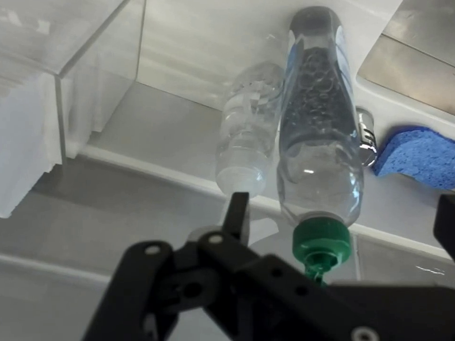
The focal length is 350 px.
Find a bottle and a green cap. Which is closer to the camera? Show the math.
Bottle: at (320, 173), depth: about 19.3 cm
Green cap: at (320, 237), depth: about 17.0 cm
Comparison: 17.0 < 19.3
Closer to the camera: green cap
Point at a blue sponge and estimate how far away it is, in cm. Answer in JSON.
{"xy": [421, 154], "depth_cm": 39.8}
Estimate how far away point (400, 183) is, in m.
0.431
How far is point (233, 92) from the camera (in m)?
0.331
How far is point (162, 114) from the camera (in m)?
0.353
